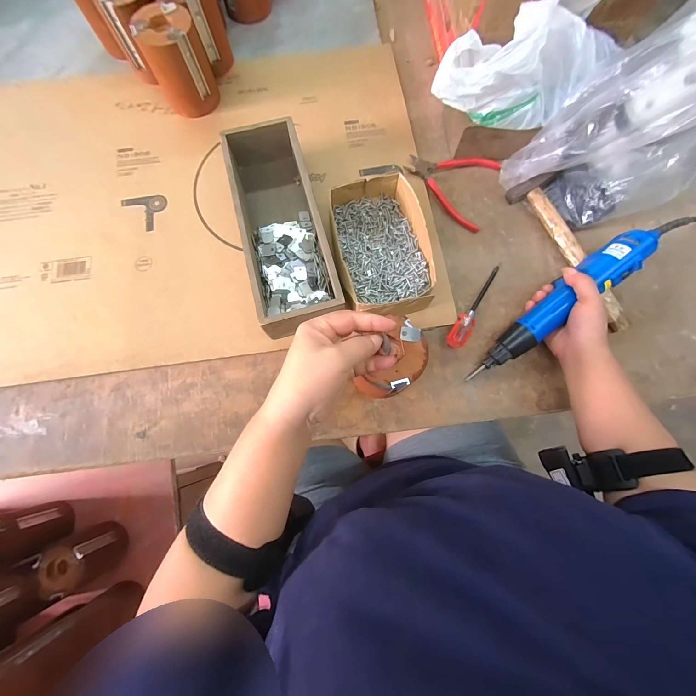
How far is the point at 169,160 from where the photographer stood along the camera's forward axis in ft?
1.578

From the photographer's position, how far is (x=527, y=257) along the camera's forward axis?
0.449m

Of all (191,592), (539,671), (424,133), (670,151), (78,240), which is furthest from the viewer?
(424,133)

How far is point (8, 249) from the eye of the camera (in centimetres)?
43.4

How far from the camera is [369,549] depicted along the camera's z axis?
19.2 centimetres

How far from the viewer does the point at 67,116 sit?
491 millimetres

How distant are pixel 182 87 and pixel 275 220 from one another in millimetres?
237

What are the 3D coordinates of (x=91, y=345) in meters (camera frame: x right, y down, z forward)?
(-0.331, -0.004, 0.406)

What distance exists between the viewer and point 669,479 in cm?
28.3

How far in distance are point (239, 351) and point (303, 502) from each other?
0.654 feet

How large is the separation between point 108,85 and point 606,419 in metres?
0.839

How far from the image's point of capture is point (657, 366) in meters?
0.407

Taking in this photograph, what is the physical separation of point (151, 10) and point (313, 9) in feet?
0.949

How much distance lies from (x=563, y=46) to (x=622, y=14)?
0.130 meters

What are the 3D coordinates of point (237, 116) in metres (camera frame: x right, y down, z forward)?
(-0.175, -0.366, 0.498)

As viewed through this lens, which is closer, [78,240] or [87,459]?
[87,459]

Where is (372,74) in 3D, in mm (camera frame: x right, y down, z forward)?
(40, -450, 519)

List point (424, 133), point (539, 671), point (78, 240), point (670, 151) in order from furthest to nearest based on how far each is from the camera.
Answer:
point (424, 133)
point (78, 240)
point (670, 151)
point (539, 671)

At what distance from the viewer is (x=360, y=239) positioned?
17.05 inches

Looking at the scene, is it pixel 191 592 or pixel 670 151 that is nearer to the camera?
pixel 191 592

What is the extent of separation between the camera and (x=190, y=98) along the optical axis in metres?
0.468

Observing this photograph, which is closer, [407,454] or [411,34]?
[407,454]

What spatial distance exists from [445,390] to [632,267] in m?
0.258
